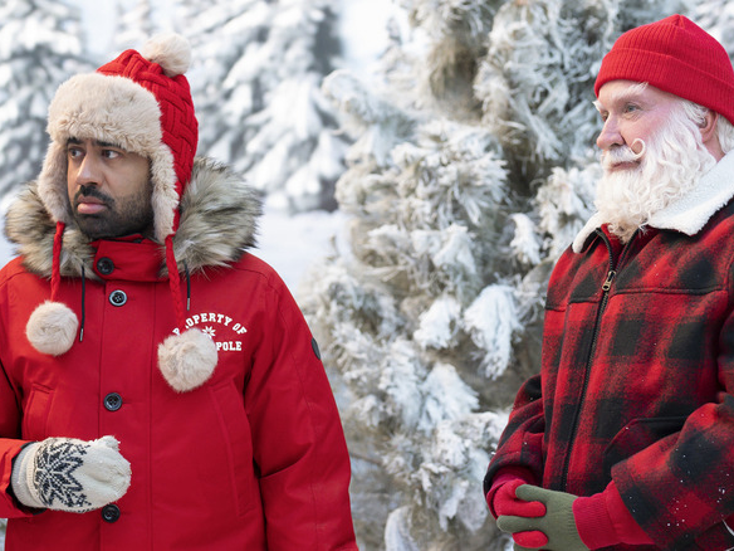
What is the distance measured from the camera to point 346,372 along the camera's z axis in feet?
12.2

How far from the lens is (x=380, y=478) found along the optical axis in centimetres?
431

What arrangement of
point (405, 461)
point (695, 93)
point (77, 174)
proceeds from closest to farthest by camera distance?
point (695, 93) → point (77, 174) → point (405, 461)

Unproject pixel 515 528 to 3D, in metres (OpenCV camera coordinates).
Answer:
(0.35, 0.60, 1.78)

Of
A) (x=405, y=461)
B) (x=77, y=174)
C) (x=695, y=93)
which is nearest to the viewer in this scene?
(x=695, y=93)

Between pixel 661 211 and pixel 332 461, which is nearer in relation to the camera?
pixel 661 211

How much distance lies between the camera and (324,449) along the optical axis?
218 centimetres

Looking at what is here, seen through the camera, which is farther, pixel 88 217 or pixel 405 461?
pixel 405 461

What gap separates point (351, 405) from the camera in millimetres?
3819

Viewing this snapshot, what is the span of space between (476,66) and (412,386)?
5.74ft

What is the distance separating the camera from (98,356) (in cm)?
203

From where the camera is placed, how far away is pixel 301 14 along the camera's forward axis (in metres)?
6.88

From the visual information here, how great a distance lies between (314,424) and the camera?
2.18 m

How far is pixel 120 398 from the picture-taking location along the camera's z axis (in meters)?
2.00

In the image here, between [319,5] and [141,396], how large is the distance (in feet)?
17.6

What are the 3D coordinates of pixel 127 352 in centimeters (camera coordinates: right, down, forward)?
(-64, 21, 204)

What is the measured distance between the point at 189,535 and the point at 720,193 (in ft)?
5.15

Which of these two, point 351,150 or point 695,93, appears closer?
point 695,93

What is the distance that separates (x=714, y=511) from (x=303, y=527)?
1056mm

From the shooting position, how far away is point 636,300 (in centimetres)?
177

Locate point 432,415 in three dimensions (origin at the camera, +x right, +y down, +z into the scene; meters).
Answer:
(0.31, 0.66, 3.58)

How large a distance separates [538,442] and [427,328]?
1.57 m

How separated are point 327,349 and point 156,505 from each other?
2189 mm
